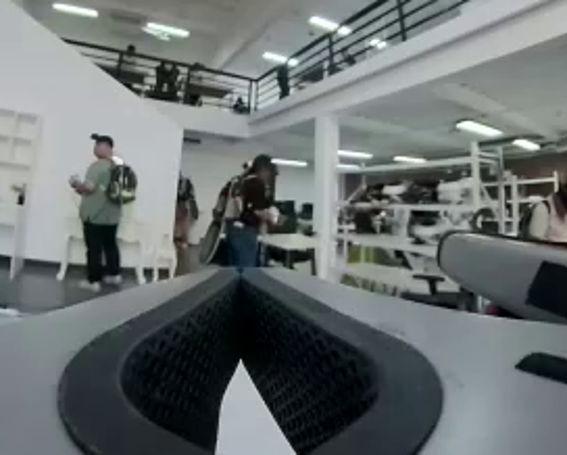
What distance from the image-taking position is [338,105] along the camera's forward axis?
12.393ft

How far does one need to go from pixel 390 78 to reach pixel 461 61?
2.619ft

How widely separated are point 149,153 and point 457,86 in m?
3.751

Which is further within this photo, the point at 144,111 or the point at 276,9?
the point at 276,9

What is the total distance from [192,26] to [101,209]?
20.488 feet

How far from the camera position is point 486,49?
91.79 inches

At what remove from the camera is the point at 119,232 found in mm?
3511

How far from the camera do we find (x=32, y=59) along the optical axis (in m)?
2.611

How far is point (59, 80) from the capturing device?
285.4 cm

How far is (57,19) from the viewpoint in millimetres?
5347

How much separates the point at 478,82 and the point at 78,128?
455.2cm

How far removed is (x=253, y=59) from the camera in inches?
315.20

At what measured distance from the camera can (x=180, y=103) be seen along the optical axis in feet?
17.152

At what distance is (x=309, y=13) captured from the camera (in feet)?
19.996

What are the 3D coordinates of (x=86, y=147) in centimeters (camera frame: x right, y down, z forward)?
(-232.6, -82.8, 321.1)

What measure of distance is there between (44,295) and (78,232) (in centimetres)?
87.5

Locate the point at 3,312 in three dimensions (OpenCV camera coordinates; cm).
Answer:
(-201.2, 80.3, 192.1)

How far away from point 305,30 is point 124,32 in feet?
15.980

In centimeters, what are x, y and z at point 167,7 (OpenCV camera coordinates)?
(-268.2, -506.3, 580.0)
